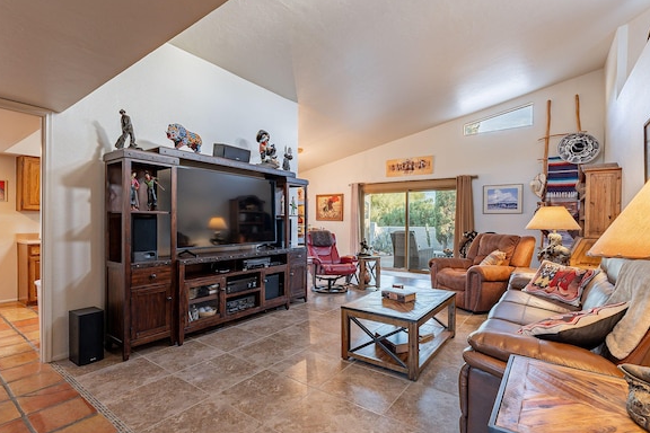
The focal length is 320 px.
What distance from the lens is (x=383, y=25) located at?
10.7 ft

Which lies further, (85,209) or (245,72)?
(245,72)

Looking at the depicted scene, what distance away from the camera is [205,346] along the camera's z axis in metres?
2.92

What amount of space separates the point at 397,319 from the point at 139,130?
2.98 meters

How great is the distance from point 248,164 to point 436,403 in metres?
2.99

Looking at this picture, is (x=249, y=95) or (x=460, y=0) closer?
(x=460, y=0)

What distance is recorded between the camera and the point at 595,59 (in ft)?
16.9

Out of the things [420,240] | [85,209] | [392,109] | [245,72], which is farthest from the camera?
[420,240]

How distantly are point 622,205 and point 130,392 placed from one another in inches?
204

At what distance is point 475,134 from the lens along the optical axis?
6584 millimetres

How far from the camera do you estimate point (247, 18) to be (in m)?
2.98

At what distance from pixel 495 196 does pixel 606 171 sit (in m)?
2.22

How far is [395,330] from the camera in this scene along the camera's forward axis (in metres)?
2.91

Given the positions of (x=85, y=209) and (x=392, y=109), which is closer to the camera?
(x=85, y=209)

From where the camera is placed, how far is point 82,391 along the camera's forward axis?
2107 mm

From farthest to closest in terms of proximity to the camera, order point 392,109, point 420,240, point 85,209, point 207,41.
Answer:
point 420,240
point 392,109
point 207,41
point 85,209

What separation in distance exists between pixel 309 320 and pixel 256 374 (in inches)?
55.1

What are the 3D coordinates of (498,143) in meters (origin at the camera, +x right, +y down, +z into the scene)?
(3.28, -1.38, 6.37)

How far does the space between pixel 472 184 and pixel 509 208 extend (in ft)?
2.60

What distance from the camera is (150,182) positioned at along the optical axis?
293cm

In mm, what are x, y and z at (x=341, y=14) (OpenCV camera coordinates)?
(140, -1838, 3006)

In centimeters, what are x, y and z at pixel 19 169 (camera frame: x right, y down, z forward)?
(-439, -67, 445)

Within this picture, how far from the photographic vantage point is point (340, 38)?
3.39 meters
